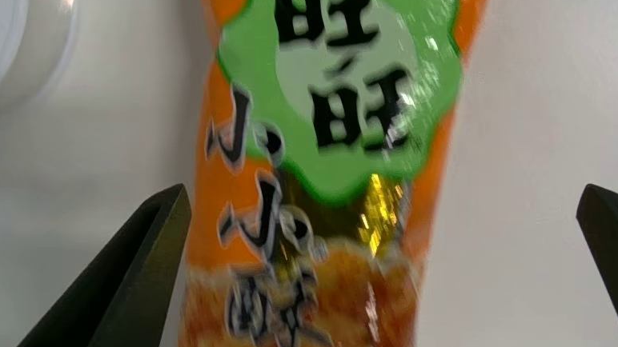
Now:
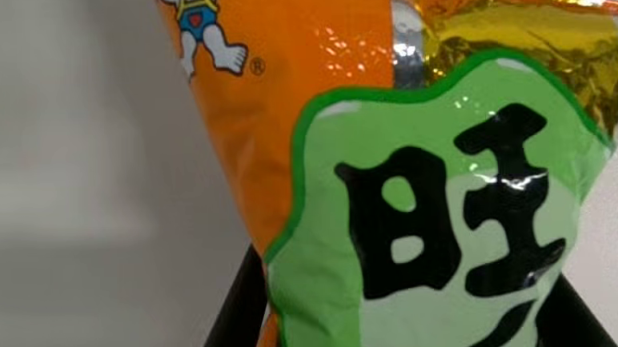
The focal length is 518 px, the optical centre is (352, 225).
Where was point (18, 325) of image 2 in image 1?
[124, 182]
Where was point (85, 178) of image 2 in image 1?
[168, 84]
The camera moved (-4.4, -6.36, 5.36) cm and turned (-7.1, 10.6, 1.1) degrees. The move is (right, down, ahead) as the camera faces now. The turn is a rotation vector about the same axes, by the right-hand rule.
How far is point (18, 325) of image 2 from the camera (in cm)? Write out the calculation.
Same point in image 1: (124, 182)
Lens distortion: small
Corrected for the turn = (124, 182) rotated by (7.1, -10.6, -1.1) degrees = (-10, 114)
Shift in y = 114 - 325 = -211 px
Pixels from centre = 114 - 225 = -111 px
Depth = (focal length · move down - pixels from centre · move ahead) / shift = (518 · (-6.36) - (-111) · 5.36) / (-211) = (-3294.48 - (-594.96)) / (-211) = -2699.52 / (-211) = 12.8 cm
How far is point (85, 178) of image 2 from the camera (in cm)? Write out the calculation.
Same point in image 1: (168, 84)
Lens distortion: small
Corrected for the turn = (168, 84) rotated by (7.1, -10.6, -1.1) degrees = (35, 0)
Shift in y = 0 - 178 = -178 px
Pixels from centre = 0 - 225 = -225 px
Depth = (focal length · move down - pixels from centre · move ahead) / shift = (518 · (-6.36) - (-225) · 5.36) / (-178) = (-3294.48 - (-1206)) / (-178) = -2088.48 / (-178) = 11.7 cm
